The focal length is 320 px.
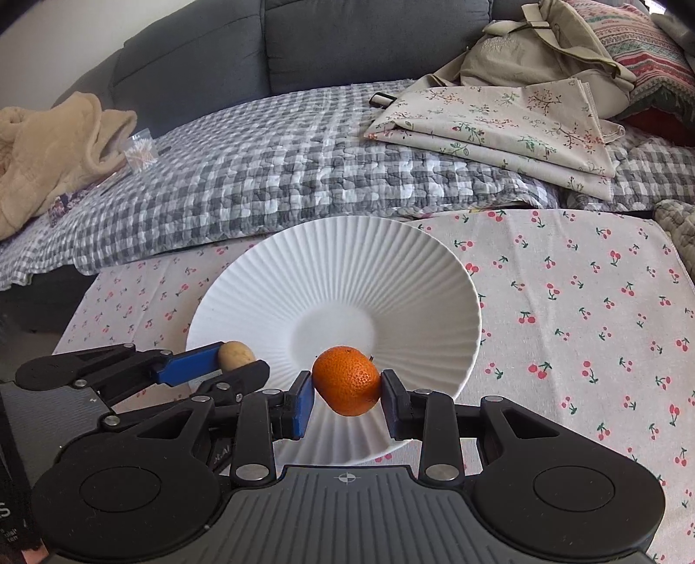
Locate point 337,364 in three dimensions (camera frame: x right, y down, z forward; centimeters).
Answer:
(-0.5, 2.6, 12.9)

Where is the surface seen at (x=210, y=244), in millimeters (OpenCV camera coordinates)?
(-179, -73, 390)

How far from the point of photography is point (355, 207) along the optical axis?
33.0cm

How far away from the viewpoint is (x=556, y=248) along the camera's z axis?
0.26m

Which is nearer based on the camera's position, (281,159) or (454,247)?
(454,247)

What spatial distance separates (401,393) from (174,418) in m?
0.07

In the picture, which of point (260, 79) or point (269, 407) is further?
point (260, 79)

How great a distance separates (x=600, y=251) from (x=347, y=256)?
24.6cm

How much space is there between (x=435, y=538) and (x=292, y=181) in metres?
0.37

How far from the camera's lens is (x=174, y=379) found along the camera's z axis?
0.17m

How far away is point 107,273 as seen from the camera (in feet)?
1.37

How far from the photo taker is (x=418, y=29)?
1.711ft

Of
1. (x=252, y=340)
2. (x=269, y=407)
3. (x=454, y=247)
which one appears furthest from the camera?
(x=454, y=247)

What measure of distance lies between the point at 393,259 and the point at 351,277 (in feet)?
0.13

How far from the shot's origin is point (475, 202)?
300 millimetres

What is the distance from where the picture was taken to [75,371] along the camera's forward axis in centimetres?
12.3

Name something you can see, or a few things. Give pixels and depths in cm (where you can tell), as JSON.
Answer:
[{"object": "beige blanket", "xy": [48, 148]}, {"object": "brown fruit", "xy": [235, 355], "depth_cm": 19.2}, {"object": "plate", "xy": [391, 260], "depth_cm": 26.3}, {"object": "quilt", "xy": [261, 174], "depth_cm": 36.5}]

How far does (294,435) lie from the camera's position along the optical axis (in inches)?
3.63
